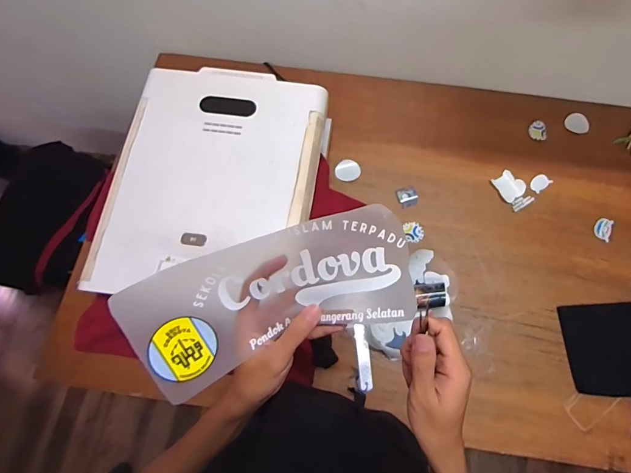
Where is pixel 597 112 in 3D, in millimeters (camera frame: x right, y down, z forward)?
(768, -339, 904)

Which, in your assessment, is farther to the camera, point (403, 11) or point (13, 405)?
point (13, 405)

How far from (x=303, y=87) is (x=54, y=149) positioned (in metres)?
1.110

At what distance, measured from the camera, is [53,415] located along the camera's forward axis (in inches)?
60.57

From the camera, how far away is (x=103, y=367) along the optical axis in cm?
83.2

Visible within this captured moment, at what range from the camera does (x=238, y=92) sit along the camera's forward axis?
2.632 feet

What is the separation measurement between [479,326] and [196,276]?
2.250 ft

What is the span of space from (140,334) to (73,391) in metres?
1.576

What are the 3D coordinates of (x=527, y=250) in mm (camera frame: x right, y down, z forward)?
(511, 34, 813)

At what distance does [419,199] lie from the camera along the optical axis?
885mm

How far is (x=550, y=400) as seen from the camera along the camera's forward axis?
724 millimetres

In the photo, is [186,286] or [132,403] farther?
[132,403]

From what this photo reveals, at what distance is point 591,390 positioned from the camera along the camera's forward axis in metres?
0.721

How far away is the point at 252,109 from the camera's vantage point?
2.604 ft

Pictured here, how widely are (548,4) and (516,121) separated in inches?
10.63

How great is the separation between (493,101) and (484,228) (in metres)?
0.391

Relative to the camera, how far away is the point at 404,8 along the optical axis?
0.905m

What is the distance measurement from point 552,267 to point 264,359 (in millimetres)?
766

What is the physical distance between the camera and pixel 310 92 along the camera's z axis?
2.558ft

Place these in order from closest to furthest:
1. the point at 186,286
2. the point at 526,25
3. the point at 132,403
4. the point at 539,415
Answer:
the point at 186,286
the point at 539,415
the point at 526,25
the point at 132,403

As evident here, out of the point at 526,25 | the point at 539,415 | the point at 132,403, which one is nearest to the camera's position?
the point at 539,415

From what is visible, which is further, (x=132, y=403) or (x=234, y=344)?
(x=132, y=403)

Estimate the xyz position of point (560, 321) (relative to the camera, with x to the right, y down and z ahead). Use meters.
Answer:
(0.559, 0.194, 0.765)
